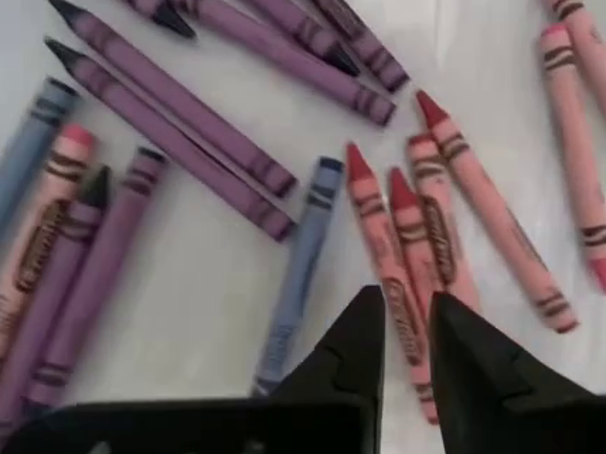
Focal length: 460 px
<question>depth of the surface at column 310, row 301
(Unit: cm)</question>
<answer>roughly 15cm</answer>
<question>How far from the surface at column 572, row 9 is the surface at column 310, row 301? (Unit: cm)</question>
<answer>roughly 14cm</answer>
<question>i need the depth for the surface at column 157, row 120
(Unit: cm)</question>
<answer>roughly 15cm</answer>
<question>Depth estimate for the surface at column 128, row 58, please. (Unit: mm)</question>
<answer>roughly 154mm</answer>
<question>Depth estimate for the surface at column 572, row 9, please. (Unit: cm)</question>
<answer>roughly 15cm</answer>
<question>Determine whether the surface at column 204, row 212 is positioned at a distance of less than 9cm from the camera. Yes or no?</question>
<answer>no</answer>
